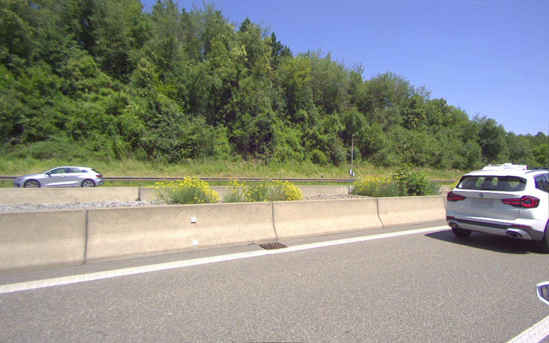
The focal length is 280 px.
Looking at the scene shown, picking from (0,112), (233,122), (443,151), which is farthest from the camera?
(443,151)

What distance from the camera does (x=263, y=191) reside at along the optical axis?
24.6ft

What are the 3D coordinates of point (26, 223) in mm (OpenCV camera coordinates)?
(-3713, 707, 4181)

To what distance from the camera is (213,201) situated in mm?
6617

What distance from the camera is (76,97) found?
30.2 metres

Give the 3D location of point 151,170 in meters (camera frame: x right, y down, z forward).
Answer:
(-11.41, -0.26, 25.79)

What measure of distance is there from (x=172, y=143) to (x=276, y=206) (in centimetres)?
2616

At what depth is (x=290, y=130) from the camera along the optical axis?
43742mm

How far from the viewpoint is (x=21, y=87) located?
87.3 feet

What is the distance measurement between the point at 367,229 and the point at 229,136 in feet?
107

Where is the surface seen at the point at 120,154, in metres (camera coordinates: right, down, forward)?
(-15.13, -1.79, 27.31)

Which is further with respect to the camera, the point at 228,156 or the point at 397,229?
the point at 228,156

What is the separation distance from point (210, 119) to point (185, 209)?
114 ft

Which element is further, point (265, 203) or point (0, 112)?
point (0, 112)

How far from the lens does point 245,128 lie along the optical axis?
3590cm

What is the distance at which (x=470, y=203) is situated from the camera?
559 centimetres

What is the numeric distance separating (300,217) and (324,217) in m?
0.76

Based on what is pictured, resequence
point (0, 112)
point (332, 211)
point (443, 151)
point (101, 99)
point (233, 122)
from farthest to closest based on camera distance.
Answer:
point (443, 151)
point (233, 122)
point (101, 99)
point (0, 112)
point (332, 211)

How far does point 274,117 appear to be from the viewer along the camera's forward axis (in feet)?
141

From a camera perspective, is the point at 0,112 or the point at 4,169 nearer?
the point at 4,169

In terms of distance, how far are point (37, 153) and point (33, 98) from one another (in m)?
5.48

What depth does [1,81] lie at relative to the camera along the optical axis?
26.5 metres

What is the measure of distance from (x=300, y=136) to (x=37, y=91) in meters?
31.7
